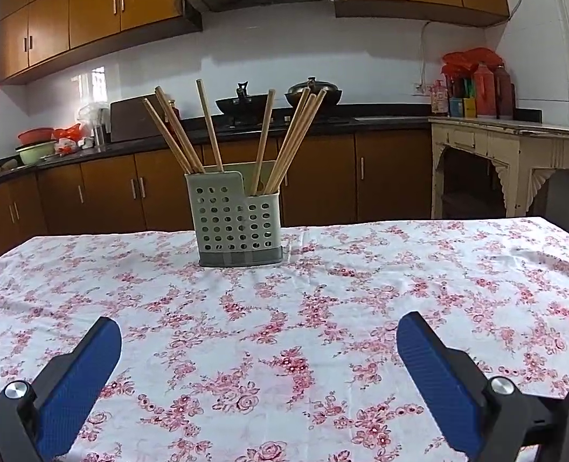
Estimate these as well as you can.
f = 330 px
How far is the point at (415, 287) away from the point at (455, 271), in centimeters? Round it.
9 centimeters.
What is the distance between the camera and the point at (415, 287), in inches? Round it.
16 inches.
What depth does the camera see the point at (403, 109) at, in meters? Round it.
2.01 meters.
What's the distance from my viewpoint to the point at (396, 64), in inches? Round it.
76 inches.
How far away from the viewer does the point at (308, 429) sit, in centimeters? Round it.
22 centimeters.
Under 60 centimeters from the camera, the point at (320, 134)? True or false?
False.
